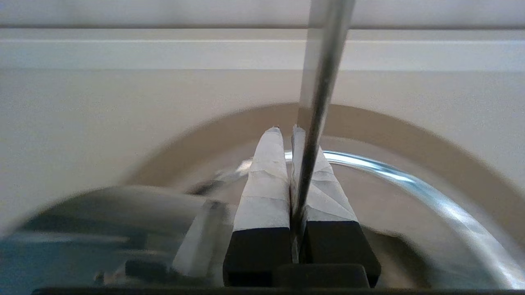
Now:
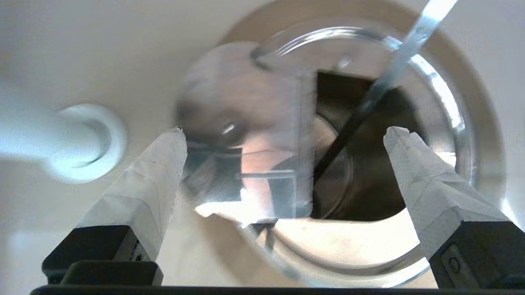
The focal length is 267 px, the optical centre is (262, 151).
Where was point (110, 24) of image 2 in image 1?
[13, 160]
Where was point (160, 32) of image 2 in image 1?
[62, 166]
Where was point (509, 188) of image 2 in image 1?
out of view
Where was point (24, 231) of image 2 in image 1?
out of view
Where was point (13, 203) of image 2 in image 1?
out of view
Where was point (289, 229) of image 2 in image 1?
out of view
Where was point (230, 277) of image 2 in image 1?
out of view
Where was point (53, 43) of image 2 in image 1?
out of view
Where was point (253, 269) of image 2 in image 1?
out of view
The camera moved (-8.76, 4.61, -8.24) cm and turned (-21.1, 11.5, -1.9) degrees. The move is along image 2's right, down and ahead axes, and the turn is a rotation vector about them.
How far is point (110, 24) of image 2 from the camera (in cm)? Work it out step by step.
Same point in image 1: (13, 160)
Lens distortion: small
Without the rotation = (13, 160) rotated by (21.1, -11.5, 1.9) degrees = (-138, 33)
Shift in x = -138 - 110 = -248 px
Pixels from centre = -138 - 262 = -400 px
Depth = (focal length · move right - pixels from centre · move ahead) / shift = (267 · (-8.76) - (-400) · (-8.24)) / (-248) = (-2338.92 - 3296) / (-248) = -5634.92 / (-248) = 22.7 cm
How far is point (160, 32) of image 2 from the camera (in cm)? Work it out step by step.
Same point in image 1: (62, 166)
Lens distortion: small
Without the rotation = (62, 166) rotated by (21.1, -11.5, 1.9) degrees = (-54, 47)
Shift in x = -54 - 160 = -214 px
Pixels from centre = -54 - 262 = -316 px
Depth = (focal length · move right - pixels from centre · move ahead) / shift = (267 · (-8.76) - (-316) · (-8.24)) / (-214) = (-2338.92 - 2603.84) / (-214) = -4942.76 / (-214) = 23.1 cm
